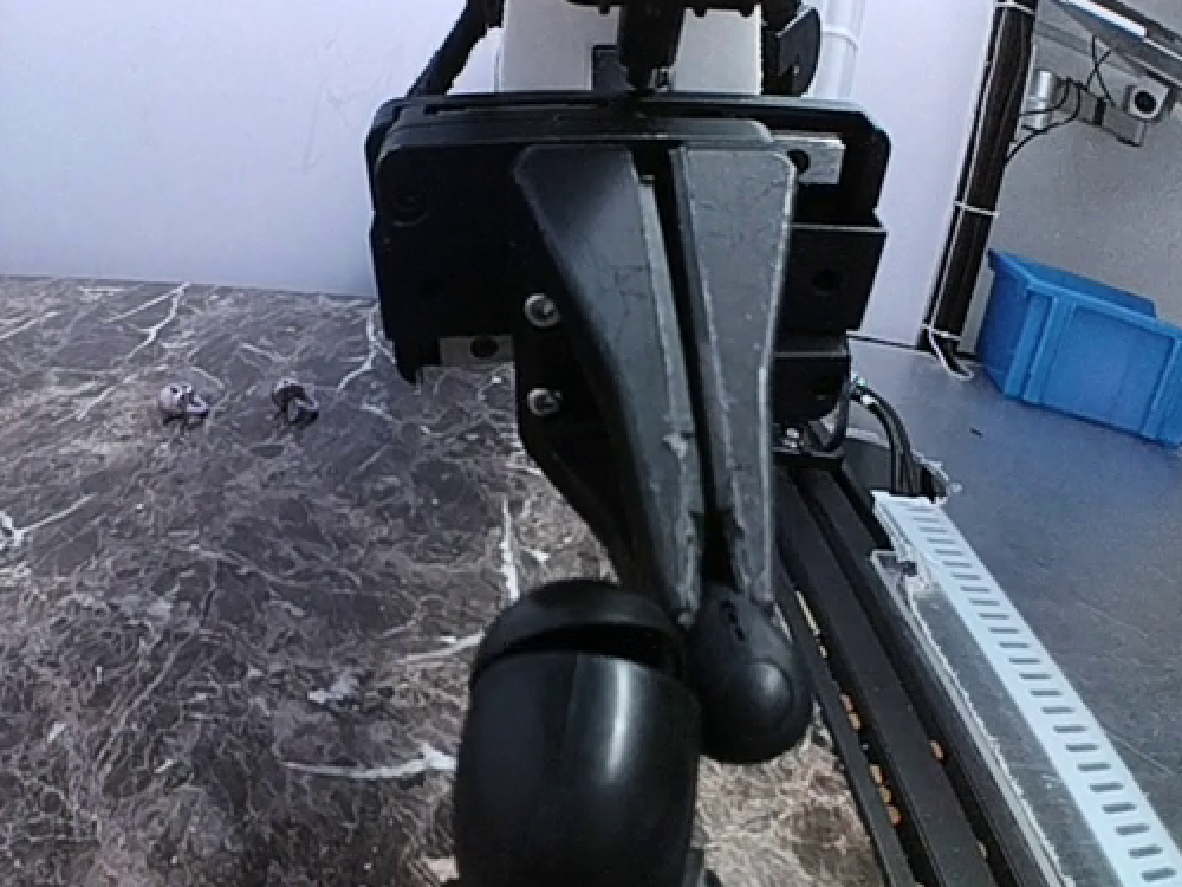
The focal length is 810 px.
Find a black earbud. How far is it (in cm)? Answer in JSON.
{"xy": [575, 784], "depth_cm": 6.6}
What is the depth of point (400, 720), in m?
0.248
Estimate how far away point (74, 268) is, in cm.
69.5
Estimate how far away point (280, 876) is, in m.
0.188
